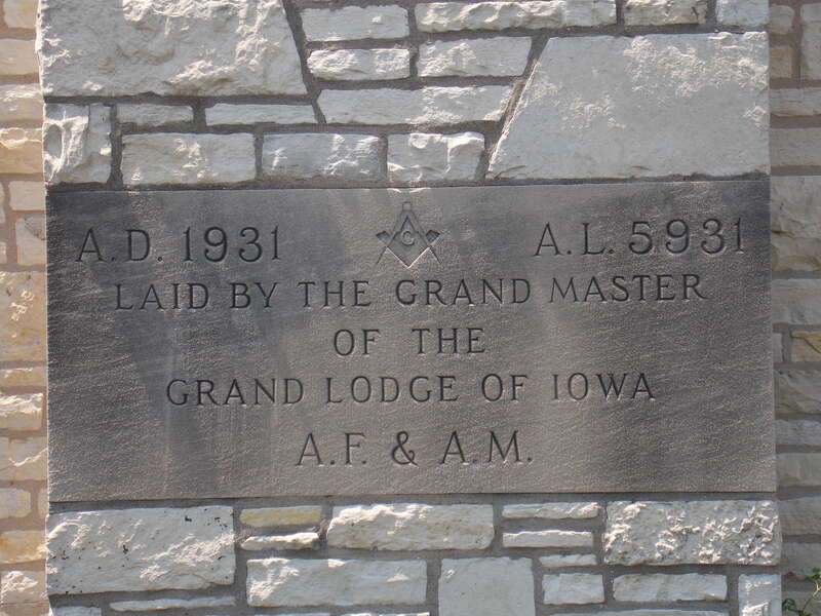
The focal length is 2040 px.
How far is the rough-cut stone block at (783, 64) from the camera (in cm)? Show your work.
Opposite edges: (782, 45), (782, 78)
True size ≈ 5.4 cm
Size in pixels = 78 − 45 = 33 px
Depth = focal length × true size / size in pixels = 2040 × 5.4 / 33 = 333.8 cm
